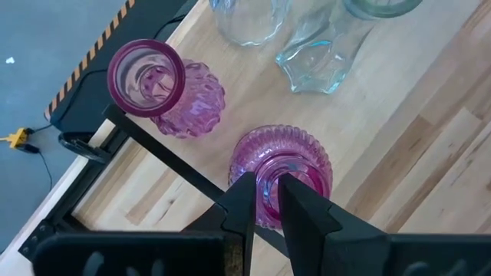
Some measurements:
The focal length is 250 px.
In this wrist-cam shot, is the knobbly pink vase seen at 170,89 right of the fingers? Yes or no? No.
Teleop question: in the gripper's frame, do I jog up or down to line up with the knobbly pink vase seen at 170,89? Up.
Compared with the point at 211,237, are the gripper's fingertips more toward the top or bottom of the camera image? Top.
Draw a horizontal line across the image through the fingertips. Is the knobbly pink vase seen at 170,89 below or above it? Above.
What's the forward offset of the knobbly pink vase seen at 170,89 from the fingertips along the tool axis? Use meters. Roughly 0.025 m.
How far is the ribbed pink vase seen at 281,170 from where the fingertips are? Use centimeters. Roughly 0.8 cm.
